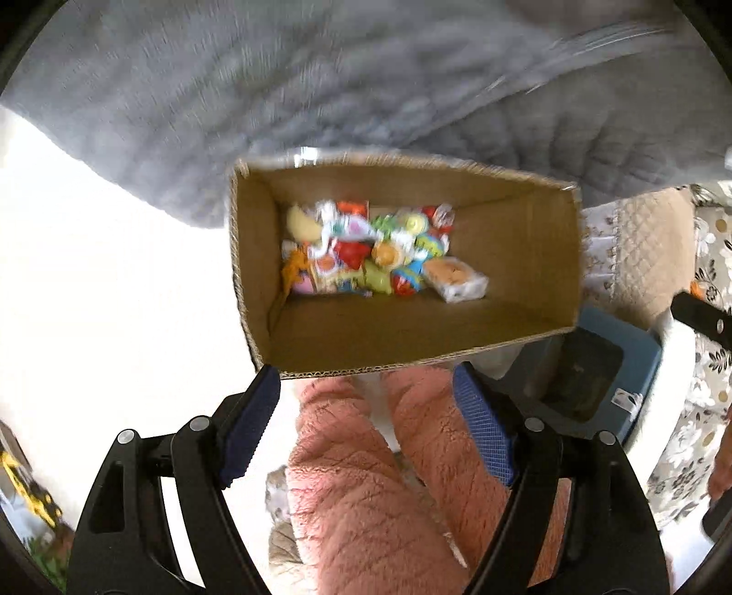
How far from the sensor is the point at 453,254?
0.594 m

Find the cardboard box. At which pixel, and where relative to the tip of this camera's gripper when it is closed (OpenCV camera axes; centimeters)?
[403, 347], offset (3.7, 1.9, 16.9)

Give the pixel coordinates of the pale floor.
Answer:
(114, 274)

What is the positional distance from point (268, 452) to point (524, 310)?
0.691 metres

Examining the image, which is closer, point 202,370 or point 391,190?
point 391,190

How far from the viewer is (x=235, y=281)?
0.200 metres

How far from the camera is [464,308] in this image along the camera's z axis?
452mm

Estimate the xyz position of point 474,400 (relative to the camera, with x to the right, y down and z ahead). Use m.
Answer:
(0.039, 0.038, 0.094)

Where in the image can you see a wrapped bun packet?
(454, 278)

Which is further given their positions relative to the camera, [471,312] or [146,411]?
[146,411]

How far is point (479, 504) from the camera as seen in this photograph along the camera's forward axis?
225mm

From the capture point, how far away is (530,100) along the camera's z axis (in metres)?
0.144

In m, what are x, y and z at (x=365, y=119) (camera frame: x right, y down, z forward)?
(-0.003, -0.144, 0.195)

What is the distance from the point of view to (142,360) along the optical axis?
0.528 m

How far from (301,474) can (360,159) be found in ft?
1.239

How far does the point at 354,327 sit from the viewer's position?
1.235 ft

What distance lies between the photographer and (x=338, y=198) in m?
0.467

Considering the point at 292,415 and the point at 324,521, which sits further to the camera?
the point at 292,415

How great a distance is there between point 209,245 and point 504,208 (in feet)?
1.907

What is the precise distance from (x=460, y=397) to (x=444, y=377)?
36.5 centimetres
